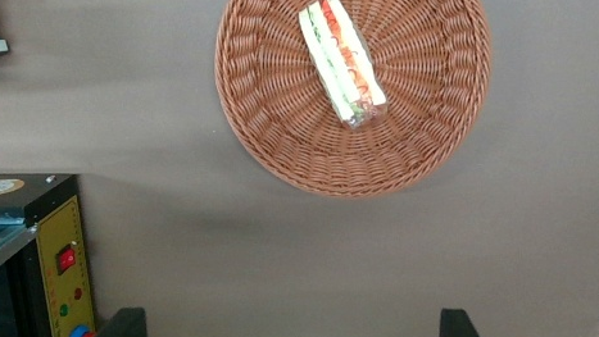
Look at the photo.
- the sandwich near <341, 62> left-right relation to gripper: right
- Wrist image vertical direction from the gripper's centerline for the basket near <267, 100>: up
